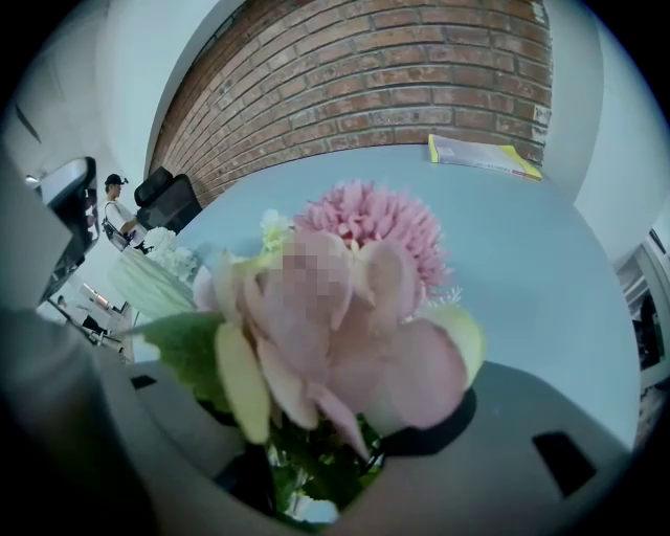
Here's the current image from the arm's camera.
<question>depth from camera for point 421,142</question>
<answer>Its depth is about 37.4 cm.</answer>
<question>Work out how far point 373,175 is from the camera's viewpoint.</question>
<answer>29.9 cm from the camera.</answer>
<question>For the log: distance between point 375,138 and point 225,195?</question>
<answer>That's roughly 65.8 cm.</answer>
<question>Could you figure out which of point 375,138 and point 472,281 is farther away?</question>
<answer>Point 375,138 sits farther back.</answer>
<question>Checking: how far is point 278,131 from my camera right now?</question>
<answer>It's 51.3 cm away.</answer>
<question>Compute the depth of point 225,195 in camera coordinates.</question>
<answer>It's roughly 60.8 cm from the lens.</answer>
<question>How far from the camera would you say point 260,126 is?</question>
<answer>It's 51.2 cm away.</answer>
